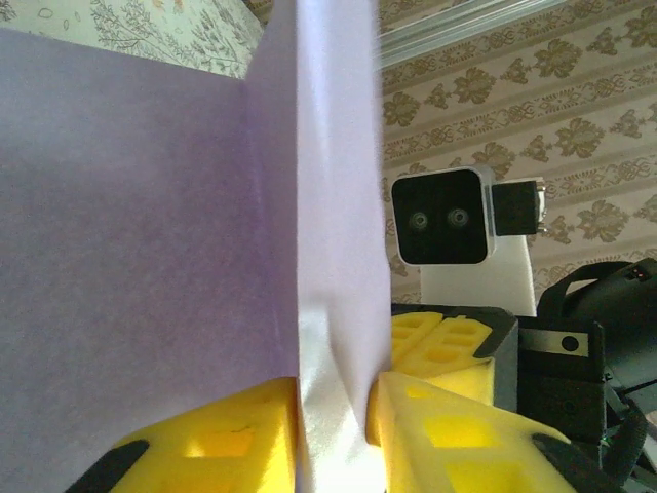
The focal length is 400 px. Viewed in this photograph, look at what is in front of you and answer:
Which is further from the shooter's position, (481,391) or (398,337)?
(398,337)

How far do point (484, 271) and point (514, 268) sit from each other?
1.3 cm

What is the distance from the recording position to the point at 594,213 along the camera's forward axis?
0.627m

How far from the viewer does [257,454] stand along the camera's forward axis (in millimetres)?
60

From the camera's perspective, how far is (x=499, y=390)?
0.117 meters

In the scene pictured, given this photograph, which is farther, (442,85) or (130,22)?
(442,85)

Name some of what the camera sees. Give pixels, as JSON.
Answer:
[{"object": "paper", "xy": [154, 257]}]

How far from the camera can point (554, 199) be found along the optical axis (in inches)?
25.50

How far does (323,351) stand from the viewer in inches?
3.61

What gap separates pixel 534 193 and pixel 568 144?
588 mm

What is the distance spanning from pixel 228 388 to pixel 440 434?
0.112 metres

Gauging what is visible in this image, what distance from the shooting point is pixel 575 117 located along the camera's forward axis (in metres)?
0.645

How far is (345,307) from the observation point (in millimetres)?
96

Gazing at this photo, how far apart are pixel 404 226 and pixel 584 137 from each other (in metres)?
0.608

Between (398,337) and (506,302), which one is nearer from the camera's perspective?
(398,337)

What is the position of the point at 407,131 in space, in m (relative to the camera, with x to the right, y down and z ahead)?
(0.138, -0.212, 0.737)

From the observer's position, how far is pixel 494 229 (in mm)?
171

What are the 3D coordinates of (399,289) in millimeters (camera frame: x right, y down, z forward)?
(122, 75, 722)
